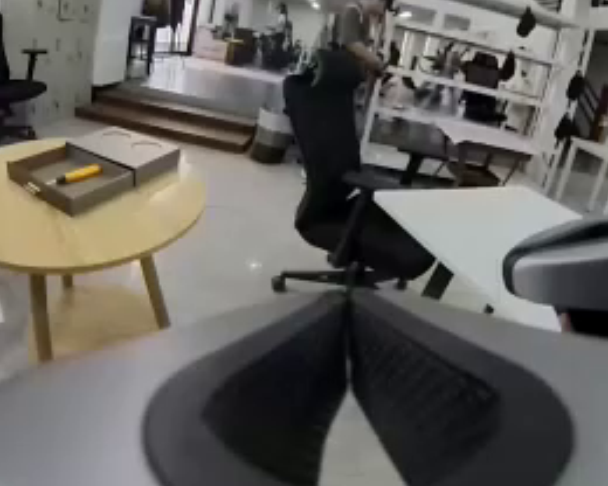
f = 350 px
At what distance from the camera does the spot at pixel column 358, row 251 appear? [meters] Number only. 1.26
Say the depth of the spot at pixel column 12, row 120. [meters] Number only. 2.34
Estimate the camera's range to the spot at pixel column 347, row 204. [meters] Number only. 1.55
